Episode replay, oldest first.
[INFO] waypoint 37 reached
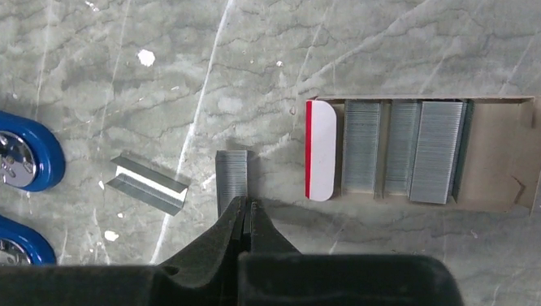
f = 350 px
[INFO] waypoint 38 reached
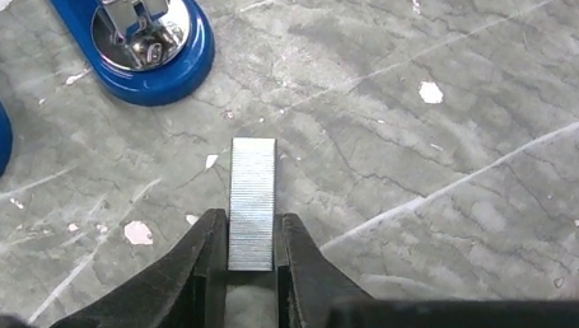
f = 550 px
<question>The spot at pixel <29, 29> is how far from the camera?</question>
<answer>168 mm.</answer>
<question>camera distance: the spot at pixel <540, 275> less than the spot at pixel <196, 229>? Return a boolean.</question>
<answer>False</answer>
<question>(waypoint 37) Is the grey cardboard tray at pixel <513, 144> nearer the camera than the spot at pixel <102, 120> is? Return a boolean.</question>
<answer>True</answer>
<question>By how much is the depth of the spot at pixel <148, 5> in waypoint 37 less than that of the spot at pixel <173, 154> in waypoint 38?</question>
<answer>23 mm.</answer>
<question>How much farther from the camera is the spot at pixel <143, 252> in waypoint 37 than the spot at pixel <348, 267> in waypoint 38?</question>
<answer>25 mm.</answer>
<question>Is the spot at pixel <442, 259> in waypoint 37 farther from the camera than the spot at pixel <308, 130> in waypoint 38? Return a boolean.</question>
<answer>False</answer>
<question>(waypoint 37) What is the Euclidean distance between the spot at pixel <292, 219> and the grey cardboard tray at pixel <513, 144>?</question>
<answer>85 mm.</answer>
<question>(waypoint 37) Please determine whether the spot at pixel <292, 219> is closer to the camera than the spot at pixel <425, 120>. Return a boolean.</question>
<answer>False</answer>
